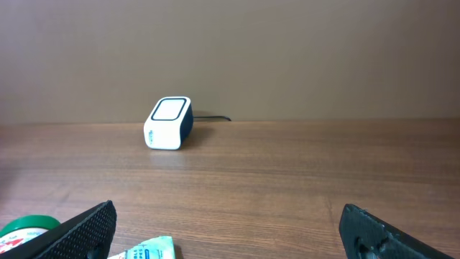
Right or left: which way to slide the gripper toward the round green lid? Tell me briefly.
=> The round green lid? left.
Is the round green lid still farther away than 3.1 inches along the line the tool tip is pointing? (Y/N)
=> Y
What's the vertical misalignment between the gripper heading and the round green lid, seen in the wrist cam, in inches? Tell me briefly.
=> Estimate: 5.6 inches down.
